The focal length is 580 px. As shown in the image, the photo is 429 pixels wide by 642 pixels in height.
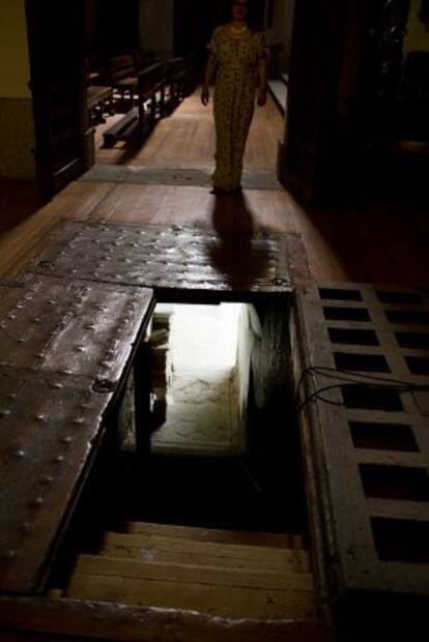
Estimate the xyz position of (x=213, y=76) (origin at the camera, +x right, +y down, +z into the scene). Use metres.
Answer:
(0.00, -2.02, 4.82)

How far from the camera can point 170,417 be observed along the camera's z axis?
6066 millimetres

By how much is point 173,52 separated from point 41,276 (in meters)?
14.0

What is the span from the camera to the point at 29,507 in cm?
177

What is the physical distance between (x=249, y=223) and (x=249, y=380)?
1683 millimetres

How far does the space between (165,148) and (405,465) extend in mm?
5992

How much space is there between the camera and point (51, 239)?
3908 millimetres

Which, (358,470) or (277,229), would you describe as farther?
(277,229)

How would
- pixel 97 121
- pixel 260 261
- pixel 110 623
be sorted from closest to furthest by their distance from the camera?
pixel 110 623 < pixel 260 261 < pixel 97 121

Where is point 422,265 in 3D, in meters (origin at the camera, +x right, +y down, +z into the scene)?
(1.35, -0.36, 3.79)

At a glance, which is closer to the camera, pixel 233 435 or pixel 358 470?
pixel 358 470

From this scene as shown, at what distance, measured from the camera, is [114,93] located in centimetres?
1159

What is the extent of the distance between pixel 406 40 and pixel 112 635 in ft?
23.1

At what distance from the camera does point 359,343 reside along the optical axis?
9.48 feet

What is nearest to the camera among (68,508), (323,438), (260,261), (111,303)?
(68,508)

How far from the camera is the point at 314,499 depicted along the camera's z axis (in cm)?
192

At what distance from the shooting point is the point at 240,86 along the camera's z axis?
4750 mm

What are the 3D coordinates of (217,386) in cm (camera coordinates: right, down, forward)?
(3, 76, 675)

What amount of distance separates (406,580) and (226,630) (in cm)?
50

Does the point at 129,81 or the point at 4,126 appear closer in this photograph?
the point at 4,126

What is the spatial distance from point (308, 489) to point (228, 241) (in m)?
2.30

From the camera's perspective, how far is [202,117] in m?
9.61

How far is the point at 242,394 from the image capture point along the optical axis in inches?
234
